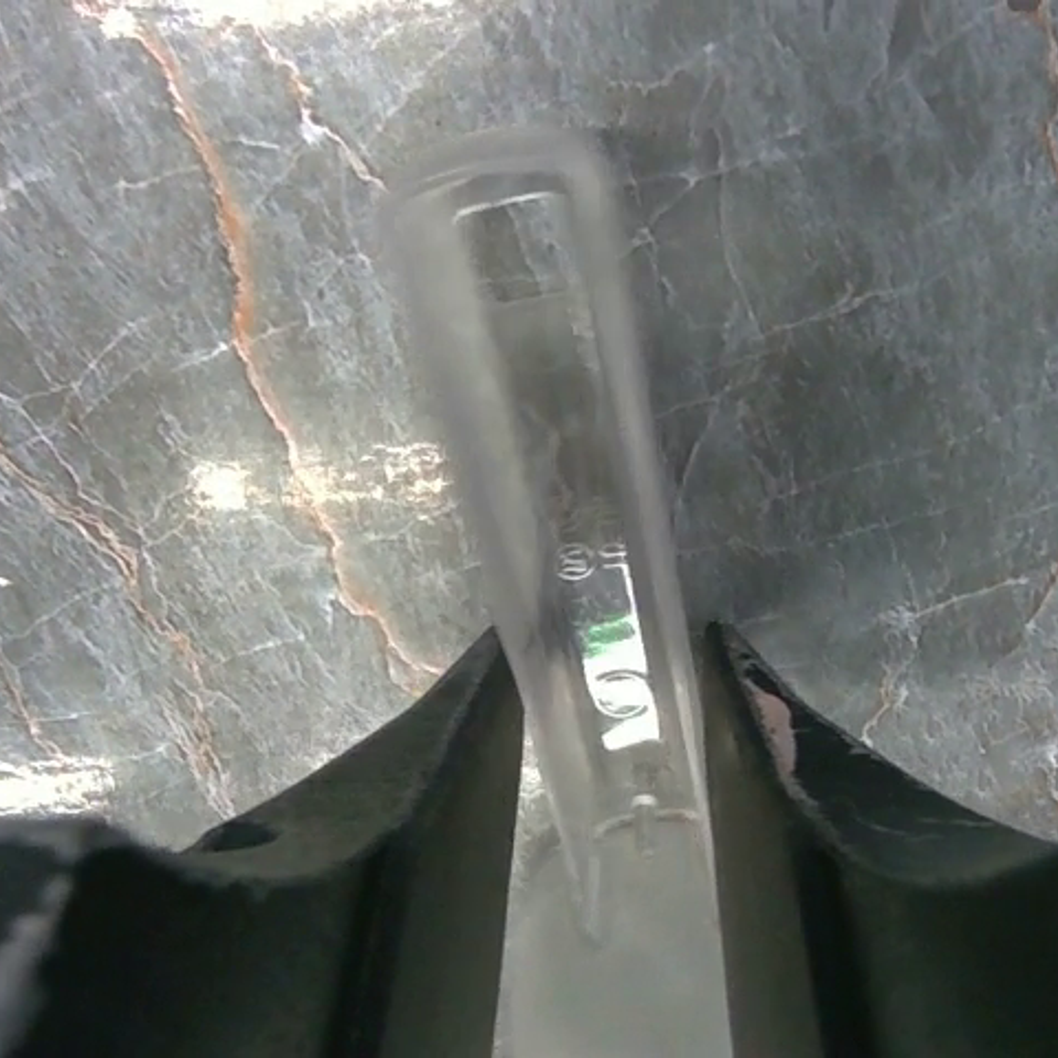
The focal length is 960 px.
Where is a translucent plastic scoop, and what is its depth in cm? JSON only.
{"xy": [505, 247], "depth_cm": 12.4}
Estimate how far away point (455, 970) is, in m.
0.10
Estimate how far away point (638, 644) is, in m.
0.15
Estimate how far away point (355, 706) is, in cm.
15.6
